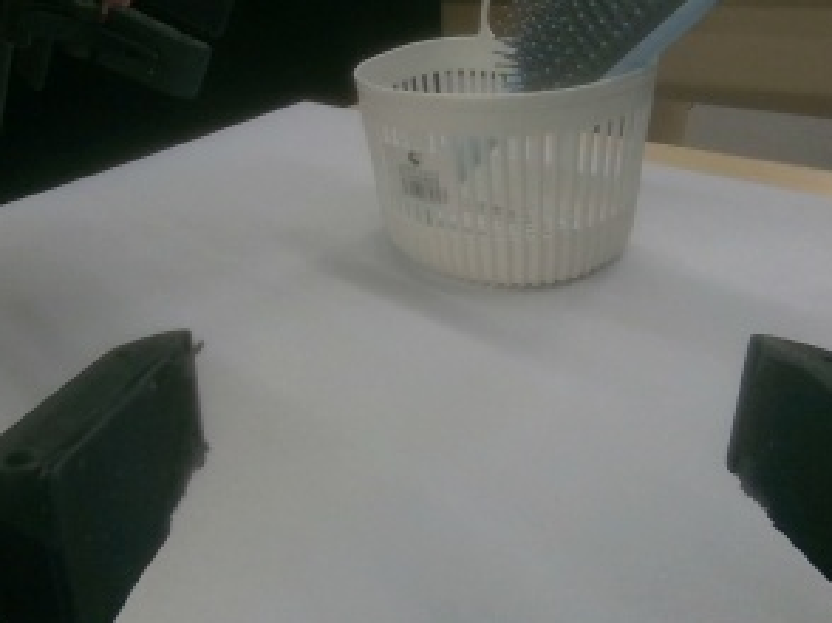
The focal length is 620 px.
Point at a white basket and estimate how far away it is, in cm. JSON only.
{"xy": [505, 168], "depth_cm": 28.8}
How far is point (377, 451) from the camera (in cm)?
24.0
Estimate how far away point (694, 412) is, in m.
0.241
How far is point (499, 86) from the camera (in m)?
0.384
